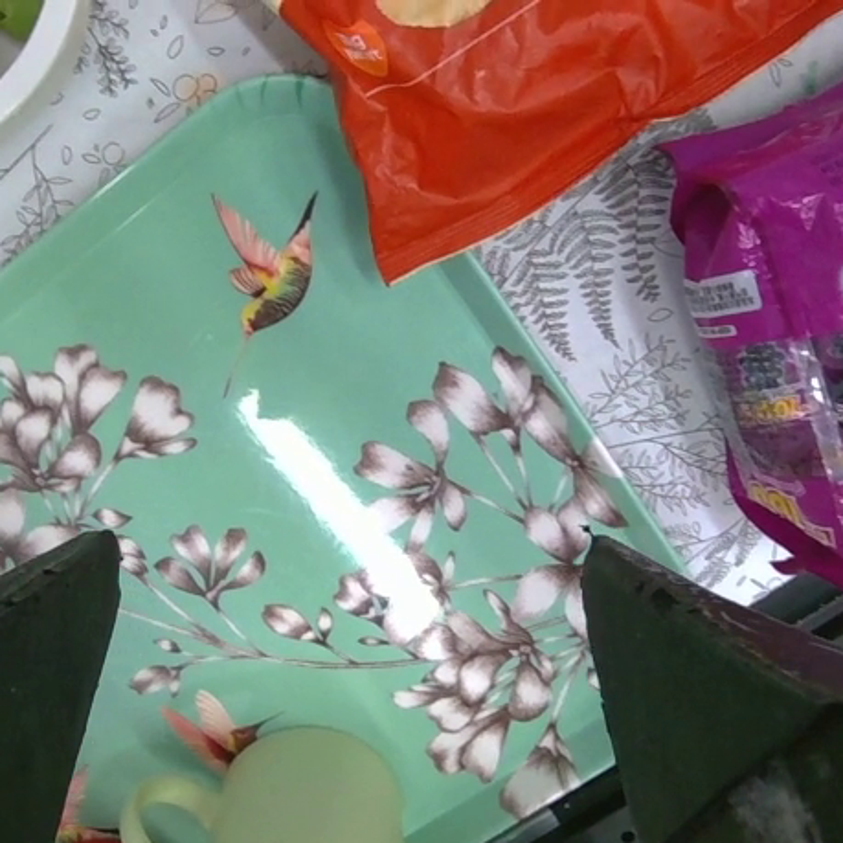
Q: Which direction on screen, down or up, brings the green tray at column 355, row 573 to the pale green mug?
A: down
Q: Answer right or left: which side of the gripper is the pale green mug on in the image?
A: left
